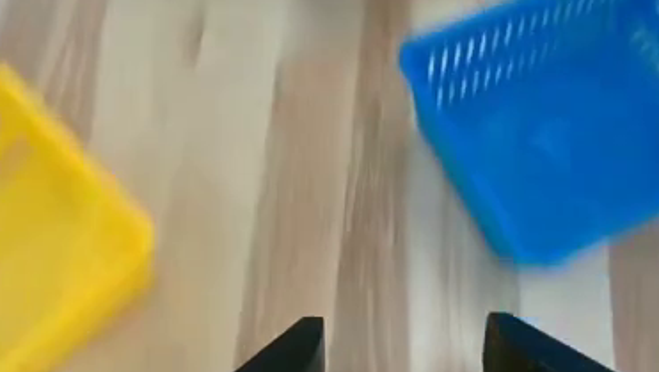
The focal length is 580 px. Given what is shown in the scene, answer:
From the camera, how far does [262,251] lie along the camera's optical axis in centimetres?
27.4

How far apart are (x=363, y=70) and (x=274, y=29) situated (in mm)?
56

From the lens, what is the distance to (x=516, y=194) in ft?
0.941

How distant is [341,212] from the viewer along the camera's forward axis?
28.3 cm

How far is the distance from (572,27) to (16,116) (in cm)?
27.5

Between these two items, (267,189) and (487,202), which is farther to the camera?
(267,189)

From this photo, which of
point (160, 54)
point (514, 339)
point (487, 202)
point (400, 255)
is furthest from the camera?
point (160, 54)

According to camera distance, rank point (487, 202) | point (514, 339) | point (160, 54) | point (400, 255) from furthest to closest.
point (160, 54) > point (400, 255) > point (487, 202) > point (514, 339)

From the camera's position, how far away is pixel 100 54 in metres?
0.323

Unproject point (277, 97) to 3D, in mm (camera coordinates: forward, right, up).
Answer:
(311, -27, 46)

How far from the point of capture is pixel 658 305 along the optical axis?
0.264m

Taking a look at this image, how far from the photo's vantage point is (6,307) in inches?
10.36

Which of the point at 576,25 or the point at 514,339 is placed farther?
the point at 576,25

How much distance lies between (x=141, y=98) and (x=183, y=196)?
6.2 centimetres

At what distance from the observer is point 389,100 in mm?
311

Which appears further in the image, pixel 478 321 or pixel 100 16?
pixel 100 16

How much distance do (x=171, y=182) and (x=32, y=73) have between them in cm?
10.3

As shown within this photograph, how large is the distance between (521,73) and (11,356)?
10.88 inches

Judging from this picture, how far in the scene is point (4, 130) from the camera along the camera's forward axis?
292mm

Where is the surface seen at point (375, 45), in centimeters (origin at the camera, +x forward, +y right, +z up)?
(32.6, 2.6, 7.7)

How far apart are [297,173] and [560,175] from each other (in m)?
0.133

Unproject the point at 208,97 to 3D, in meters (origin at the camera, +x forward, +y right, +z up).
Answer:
(0.311, -0.063, 0.046)

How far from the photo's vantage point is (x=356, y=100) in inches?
12.22
